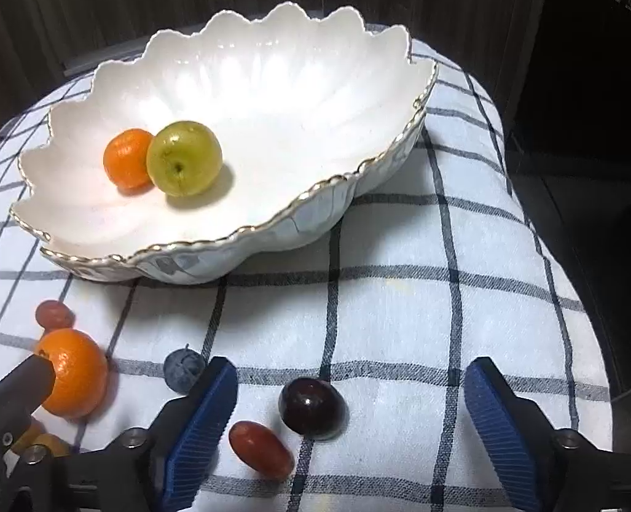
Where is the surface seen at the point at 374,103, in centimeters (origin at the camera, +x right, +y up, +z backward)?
(4.0, 10.7, -24.7)

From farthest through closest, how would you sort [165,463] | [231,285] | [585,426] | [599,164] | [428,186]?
[599,164] > [428,186] > [231,285] > [585,426] > [165,463]

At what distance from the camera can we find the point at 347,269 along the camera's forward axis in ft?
0.646

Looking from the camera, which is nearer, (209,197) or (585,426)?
(585,426)

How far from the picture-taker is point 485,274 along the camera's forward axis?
0.599 feet

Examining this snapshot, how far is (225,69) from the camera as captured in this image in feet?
1.015

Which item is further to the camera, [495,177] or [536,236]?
[495,177]

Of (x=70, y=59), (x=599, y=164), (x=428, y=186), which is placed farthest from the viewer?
(x=70, y=59)

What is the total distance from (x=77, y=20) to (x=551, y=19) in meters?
0.906

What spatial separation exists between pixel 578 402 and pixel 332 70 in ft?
0.934

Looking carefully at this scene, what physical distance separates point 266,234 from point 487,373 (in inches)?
3.73

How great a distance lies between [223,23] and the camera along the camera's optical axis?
0.299 m

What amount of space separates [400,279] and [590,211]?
1.587 feet

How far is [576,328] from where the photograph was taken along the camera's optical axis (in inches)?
6.43

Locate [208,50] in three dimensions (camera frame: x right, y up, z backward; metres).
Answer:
(-0.103, 0.189, -0.305)

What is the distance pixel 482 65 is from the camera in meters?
0.645

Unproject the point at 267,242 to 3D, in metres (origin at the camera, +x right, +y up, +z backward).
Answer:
(-0.020, 0.006, -0.155)

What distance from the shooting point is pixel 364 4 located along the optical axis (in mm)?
565

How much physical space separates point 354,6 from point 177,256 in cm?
63.4

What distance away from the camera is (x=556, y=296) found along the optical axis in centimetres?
17.6

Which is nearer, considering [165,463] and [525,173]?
[165,463]

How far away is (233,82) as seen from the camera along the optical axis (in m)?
0.311

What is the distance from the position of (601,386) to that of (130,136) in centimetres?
32.4
